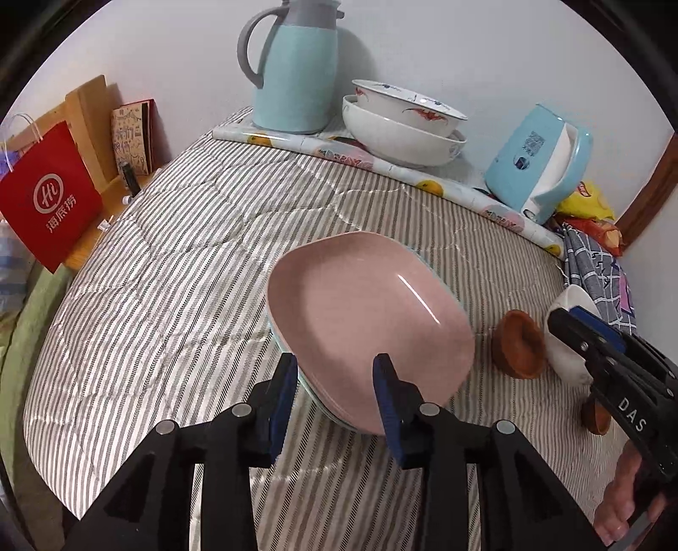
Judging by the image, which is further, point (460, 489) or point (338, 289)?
point (338, 289)

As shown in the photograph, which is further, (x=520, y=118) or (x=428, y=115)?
(x=520, y=118)

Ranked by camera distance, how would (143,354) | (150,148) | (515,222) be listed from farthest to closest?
(150,148) → (515,222) → (143,354)

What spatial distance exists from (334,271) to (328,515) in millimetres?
184

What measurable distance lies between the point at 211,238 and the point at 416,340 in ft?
0.684

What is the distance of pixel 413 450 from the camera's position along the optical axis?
0.065 meters

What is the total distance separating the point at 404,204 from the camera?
11.93 inches

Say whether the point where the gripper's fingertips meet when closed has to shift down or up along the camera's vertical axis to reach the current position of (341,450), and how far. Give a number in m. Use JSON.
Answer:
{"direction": "down", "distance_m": 0.074}

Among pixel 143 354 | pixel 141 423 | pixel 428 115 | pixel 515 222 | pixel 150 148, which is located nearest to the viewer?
pixel 141 423

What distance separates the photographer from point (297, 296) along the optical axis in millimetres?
178

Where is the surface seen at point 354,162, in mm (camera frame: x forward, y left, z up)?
(313, -26, 176)

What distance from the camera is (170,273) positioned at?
20.4 centimetres

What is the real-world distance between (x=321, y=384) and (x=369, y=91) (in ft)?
1.096

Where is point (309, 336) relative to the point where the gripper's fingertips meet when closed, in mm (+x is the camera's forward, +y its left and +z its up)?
(38, 17, 7)

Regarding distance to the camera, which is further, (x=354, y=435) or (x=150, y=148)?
(x=150, y=148)

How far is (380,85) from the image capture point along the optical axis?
0.335m

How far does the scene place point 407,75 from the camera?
12.83 inches

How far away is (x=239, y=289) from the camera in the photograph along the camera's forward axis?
21.0 centimetres

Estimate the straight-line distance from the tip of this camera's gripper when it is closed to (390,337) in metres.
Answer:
0.071

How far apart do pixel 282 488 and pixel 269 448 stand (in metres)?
0.114

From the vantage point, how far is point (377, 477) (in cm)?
15.2

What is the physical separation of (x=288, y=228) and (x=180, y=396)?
18.2 centimetres

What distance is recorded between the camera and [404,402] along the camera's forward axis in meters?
0.083

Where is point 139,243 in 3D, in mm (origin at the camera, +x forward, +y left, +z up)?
(214, 206, 54)

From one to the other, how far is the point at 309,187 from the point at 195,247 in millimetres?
148

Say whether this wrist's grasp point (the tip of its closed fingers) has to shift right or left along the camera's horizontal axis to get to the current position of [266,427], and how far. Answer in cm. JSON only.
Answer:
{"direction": "left", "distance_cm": 2.1}

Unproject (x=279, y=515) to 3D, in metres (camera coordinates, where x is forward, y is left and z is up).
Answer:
(0.127, 0.038, -0.150)
